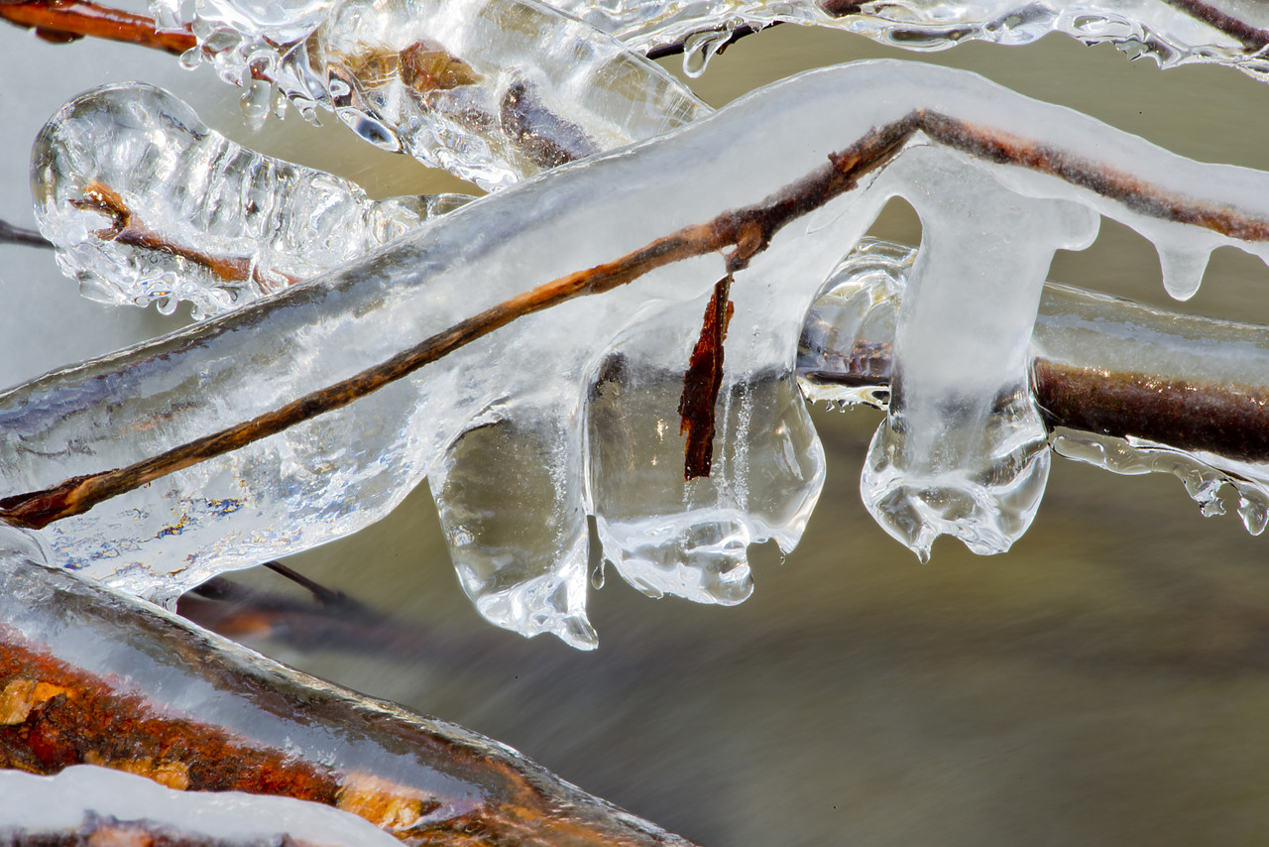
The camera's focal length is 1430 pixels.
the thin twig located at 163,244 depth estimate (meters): 0.270
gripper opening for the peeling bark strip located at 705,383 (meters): 0.005
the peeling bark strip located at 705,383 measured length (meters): 0.026
